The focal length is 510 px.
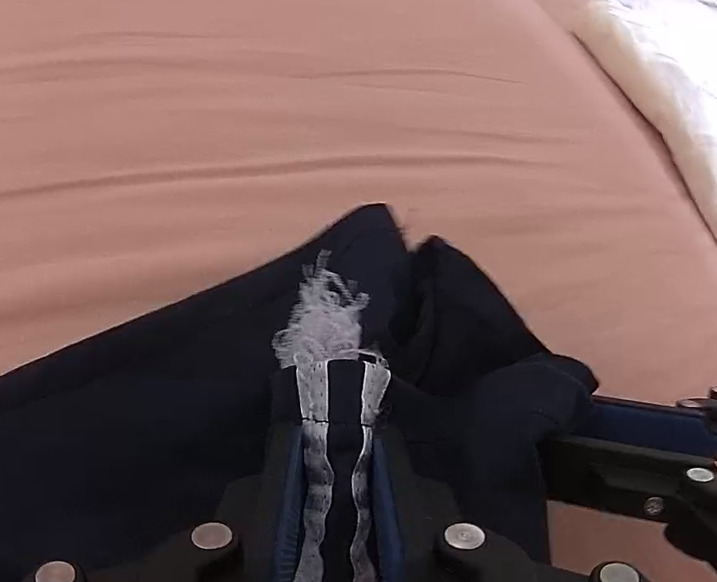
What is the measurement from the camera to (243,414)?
12.2 centimetres

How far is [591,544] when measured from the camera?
0.485 feet

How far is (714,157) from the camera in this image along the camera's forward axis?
29.3cm

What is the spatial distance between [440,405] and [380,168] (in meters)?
0.099

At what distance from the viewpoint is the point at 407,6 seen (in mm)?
280

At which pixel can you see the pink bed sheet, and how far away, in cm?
[174, 66], 18.7 cm

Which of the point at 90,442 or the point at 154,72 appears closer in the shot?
the point at 90,442

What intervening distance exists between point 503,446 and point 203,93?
162 millimetres

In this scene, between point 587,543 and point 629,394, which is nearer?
point 587,543

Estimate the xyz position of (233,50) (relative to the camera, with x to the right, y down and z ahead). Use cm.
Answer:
(-5.3, -10.4, 20.3)

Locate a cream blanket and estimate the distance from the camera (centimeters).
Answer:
(659, 100), 32.3 centimeters

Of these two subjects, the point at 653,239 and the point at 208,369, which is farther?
the point at 653,239

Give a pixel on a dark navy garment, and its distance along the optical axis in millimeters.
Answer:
(50, 468), 100 millimeters

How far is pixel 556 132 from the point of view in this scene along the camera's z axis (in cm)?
26.3

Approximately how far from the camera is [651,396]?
192 millimetres

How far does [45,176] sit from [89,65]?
0.060 m

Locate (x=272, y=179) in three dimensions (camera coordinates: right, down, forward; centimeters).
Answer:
(-2.9, -3.8, 17.4)

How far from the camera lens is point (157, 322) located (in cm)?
13.0

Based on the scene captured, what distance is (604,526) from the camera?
15.2cm

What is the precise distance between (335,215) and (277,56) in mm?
90
